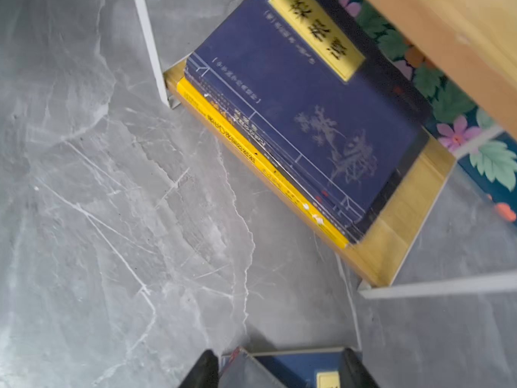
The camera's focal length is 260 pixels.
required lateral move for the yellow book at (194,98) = left
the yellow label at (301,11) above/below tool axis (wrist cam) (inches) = 5.3 up
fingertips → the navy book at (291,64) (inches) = 8.4
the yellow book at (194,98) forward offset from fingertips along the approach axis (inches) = 7.6
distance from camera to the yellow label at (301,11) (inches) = 8.8
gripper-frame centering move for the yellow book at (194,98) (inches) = 2.8 left / 2.8 up
